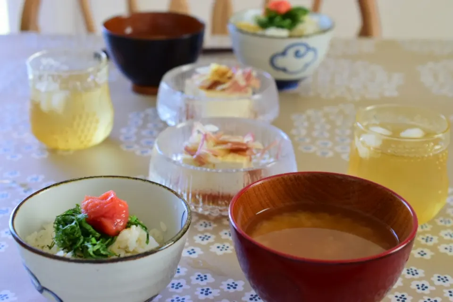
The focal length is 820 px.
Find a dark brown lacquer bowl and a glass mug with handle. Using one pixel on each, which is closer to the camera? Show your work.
Dark brown lacquer bowl: pixel (152, 45), depth ≈ 86.7 cm
Glass mug with handle: pixel (404, 154), depth ≈ 63.4 cm
Depths: 63.4 < 86.7
Answer: glass mug with handle
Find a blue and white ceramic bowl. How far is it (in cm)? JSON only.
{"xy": [281, 50], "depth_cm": 89.5}
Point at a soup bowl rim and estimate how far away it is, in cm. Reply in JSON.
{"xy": [314, 260], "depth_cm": 49.3}
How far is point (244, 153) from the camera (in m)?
0.671
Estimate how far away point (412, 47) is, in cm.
108.4
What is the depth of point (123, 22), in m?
0.951
